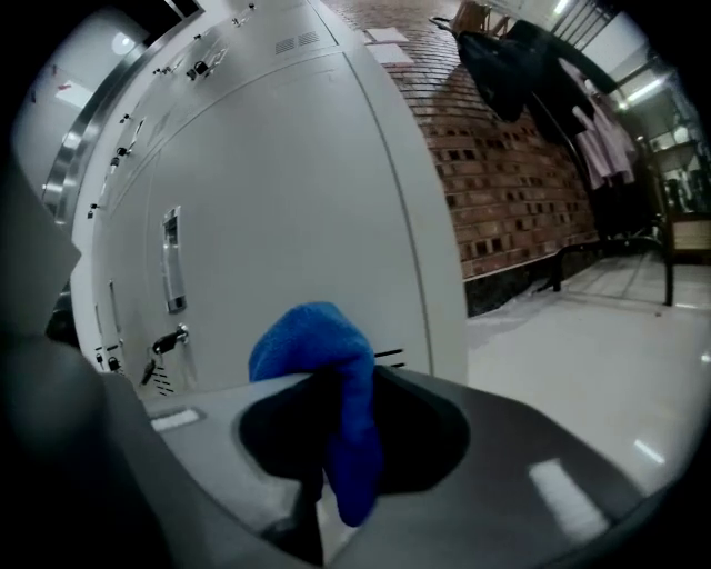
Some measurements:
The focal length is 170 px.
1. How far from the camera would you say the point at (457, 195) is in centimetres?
~51.1 cm
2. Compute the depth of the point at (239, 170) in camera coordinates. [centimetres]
~11.2 cm
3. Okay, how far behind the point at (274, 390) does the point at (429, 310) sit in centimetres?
~5.0 cm
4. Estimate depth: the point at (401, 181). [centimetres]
~10.5 cm
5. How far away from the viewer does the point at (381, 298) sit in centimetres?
~11.2 cm
